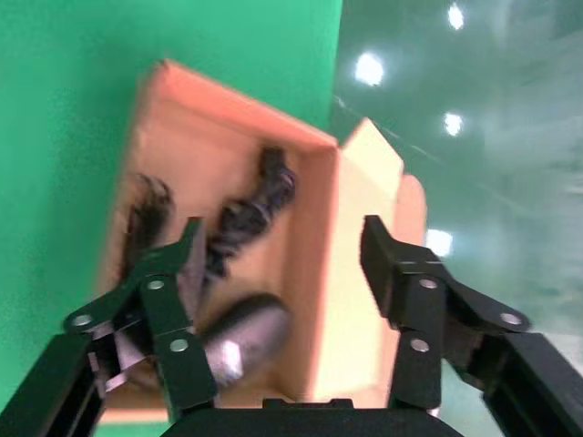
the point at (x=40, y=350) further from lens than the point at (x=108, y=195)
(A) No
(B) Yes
(A) No
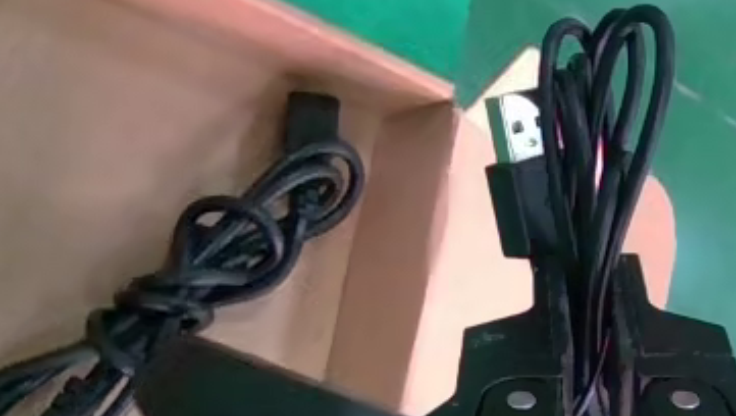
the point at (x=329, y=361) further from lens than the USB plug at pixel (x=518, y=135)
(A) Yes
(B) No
(A) Yes
